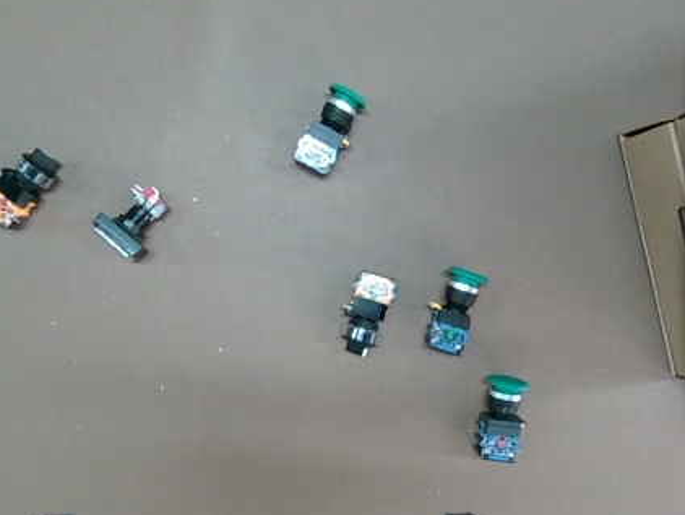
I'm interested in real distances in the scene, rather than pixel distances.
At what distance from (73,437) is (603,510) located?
529mm

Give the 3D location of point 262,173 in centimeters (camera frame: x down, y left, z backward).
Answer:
(-7.9, 7.7, -60.2)

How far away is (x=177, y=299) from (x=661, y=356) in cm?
47.5

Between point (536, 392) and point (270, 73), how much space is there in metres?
0.399

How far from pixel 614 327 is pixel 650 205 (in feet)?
0.392

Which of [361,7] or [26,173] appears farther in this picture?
[361,7]

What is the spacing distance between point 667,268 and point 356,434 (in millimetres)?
328

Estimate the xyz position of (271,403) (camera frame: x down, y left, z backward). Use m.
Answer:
(0.142, 0.069, -0.600)

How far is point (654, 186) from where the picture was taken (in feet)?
1.921

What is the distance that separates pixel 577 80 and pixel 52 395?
58.8cm

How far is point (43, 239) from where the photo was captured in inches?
23.09

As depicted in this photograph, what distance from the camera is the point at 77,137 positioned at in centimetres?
59.0

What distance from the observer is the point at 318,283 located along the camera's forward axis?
604 mm

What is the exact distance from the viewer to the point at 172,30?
0.597 meters

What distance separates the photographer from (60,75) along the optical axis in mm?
589

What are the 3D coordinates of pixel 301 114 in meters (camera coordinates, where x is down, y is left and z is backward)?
(-0.134, 0.040, -0.605)

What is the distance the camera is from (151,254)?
0.594 meters

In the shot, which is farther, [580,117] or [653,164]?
[580,117]

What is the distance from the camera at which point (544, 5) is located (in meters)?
0.622

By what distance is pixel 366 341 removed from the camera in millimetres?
586
